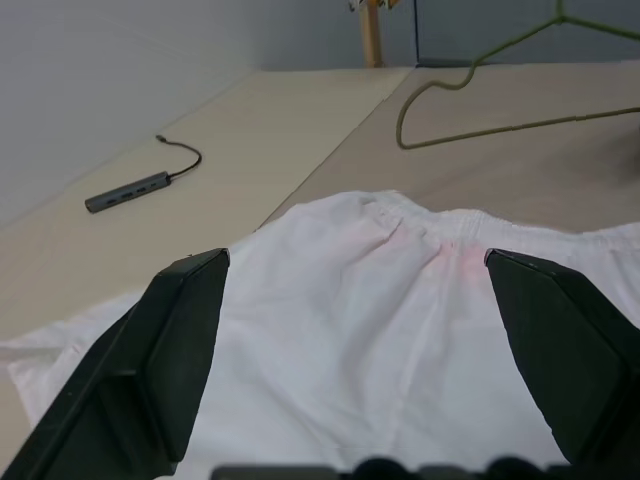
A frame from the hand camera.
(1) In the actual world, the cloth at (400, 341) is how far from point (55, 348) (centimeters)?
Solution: About 31.1 centimeters.
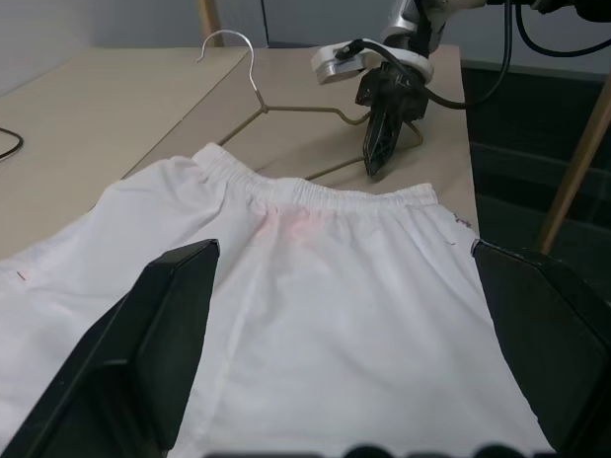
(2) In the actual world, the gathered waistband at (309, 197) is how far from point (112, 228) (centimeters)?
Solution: About 17.9 centimeters.
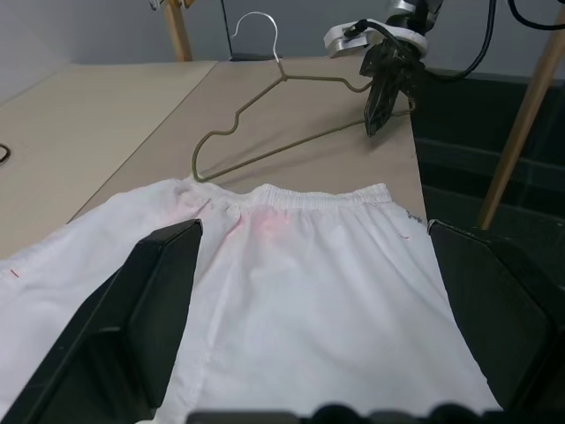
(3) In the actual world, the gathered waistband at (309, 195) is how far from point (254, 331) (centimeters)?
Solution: About 14.8 centimeters.
